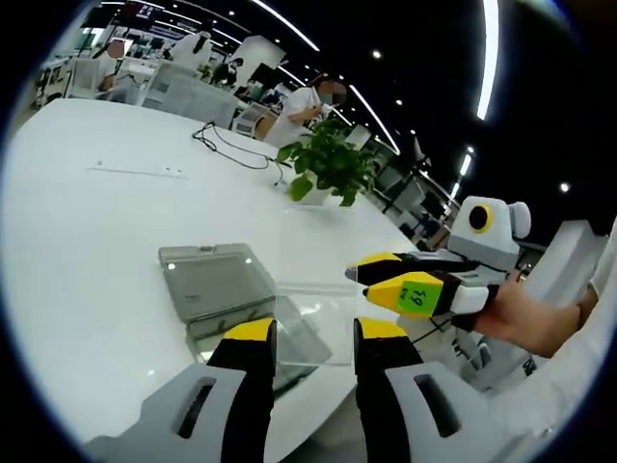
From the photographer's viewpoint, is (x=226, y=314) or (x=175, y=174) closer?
(x=226, y=314)

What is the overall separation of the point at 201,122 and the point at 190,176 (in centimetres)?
61.8

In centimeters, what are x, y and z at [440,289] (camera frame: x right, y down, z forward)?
(7.8, 3.7, 10.3)

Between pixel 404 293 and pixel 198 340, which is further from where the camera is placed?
pixel 198 340

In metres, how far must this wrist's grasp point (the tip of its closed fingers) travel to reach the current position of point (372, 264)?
0.068

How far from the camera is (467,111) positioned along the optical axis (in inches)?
89.47

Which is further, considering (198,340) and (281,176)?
(281,176)

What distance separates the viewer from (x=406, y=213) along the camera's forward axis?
16.285ft

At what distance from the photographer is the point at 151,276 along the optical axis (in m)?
0.210

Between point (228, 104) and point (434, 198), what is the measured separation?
509.1cm

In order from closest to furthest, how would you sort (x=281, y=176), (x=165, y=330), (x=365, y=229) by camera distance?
(x=165, y=330) < (x=281, y=176) < (x=365, y=229)

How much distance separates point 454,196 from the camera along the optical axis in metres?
4.502

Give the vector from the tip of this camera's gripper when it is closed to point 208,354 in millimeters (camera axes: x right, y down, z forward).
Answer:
(-130, 92, 73)

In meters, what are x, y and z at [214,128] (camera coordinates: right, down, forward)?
(-0.497, -0.511, 0.847)

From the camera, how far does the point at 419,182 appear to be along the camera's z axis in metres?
4.950

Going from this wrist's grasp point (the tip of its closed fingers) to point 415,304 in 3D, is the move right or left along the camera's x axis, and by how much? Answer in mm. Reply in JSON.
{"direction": "right", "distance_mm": 59}

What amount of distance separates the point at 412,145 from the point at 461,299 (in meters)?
2.140

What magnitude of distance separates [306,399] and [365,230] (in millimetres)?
877

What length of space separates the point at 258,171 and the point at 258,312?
0.604 metres

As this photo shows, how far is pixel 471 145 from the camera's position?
2903mm

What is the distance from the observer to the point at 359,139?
5.245 m

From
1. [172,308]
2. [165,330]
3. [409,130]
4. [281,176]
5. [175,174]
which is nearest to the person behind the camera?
[165,330]

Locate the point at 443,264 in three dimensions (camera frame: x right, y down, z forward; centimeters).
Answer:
(12.6, 3.3, 16.5)

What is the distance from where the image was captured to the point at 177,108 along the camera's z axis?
2.341 ft

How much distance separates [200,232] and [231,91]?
3832mm

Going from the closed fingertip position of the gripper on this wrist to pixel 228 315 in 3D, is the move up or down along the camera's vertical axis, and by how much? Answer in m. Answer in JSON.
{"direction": "down", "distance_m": 0.047}

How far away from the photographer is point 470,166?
11.351 ft
